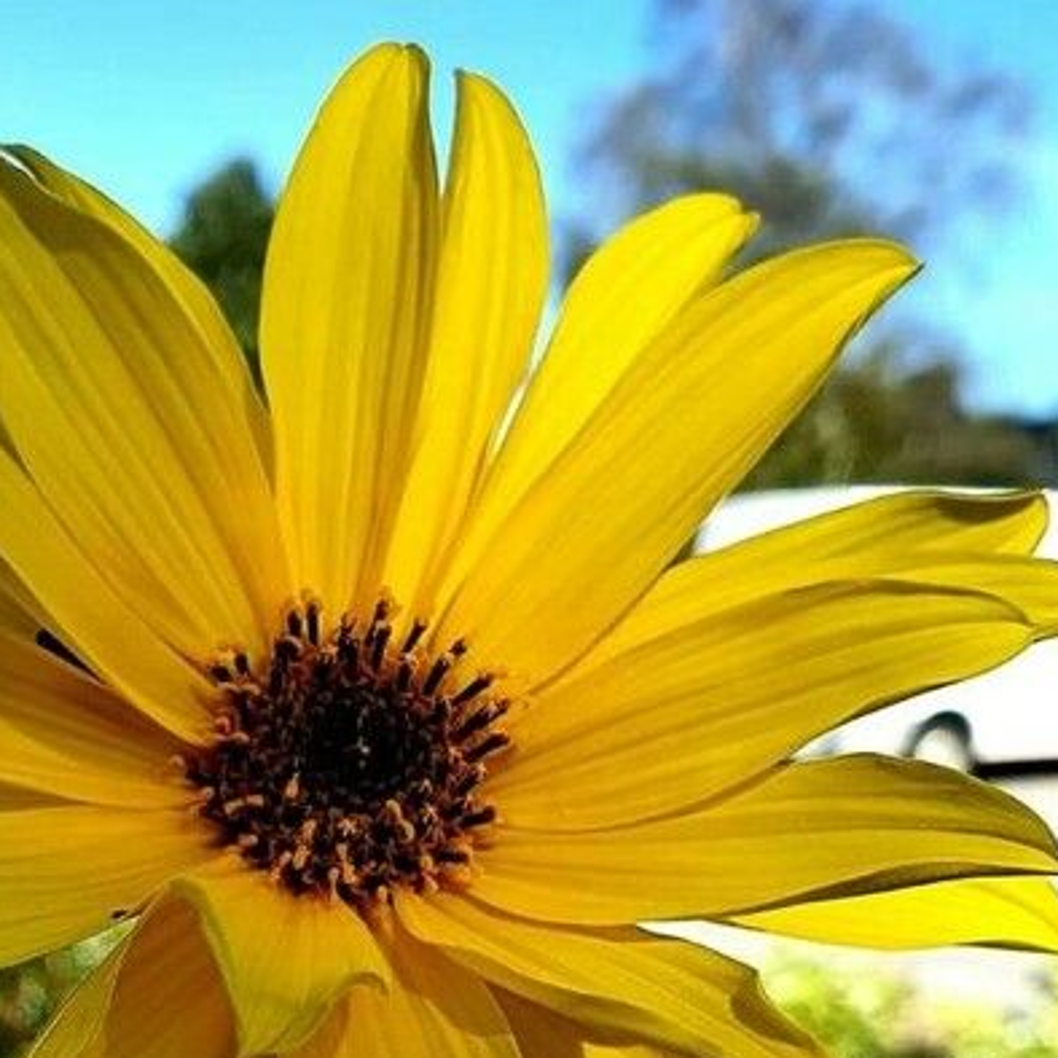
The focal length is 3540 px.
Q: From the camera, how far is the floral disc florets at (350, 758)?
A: 20.9 cm from the camera.
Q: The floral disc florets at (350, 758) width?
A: roughly 1.7 cm
